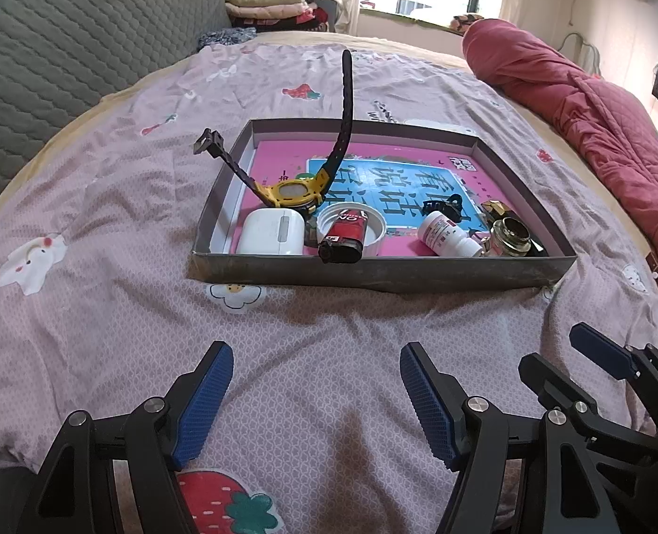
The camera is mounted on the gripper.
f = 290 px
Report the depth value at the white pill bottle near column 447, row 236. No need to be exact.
around 19 cm
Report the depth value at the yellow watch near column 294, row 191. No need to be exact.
around 23 cm
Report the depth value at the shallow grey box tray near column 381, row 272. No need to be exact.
around 18 cm
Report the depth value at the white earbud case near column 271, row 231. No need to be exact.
around 19 cm
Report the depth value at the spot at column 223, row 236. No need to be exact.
around 21 cm
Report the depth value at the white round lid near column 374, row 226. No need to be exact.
around 21 cm
